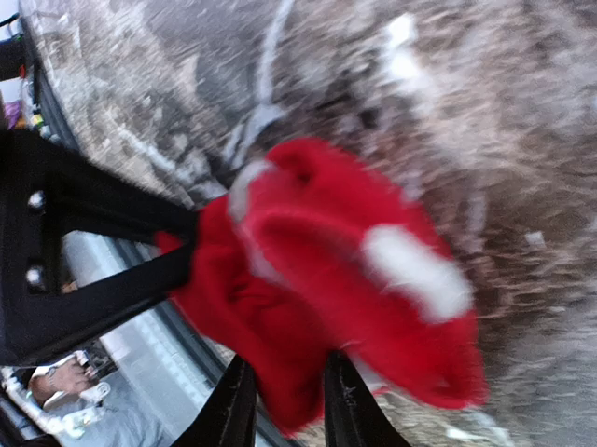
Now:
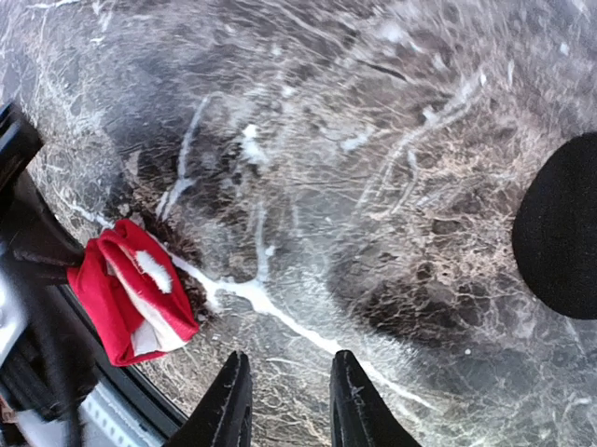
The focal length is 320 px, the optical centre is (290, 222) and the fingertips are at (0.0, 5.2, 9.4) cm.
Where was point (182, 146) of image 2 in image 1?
[265, 48]
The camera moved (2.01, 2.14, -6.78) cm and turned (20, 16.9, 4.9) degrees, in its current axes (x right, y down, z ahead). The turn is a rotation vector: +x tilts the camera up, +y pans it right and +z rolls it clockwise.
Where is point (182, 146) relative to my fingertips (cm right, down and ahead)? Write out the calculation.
Match in image 1: (265, 48)
Lens distortion: too large to triangulate
Depth by eye ≈ 15.5 cm
Right of the camera ≈ -5.5 cm
Down from the camera ≈ -3.9 cm
From the fingertips = (right, down, depth) - fingertips = (-5.5, -3.9, 15.5) - (0.0, 5.2, 9.4) = (-5.5, -9.1, 6.1) cm
Is that point where the fingertips would close? no
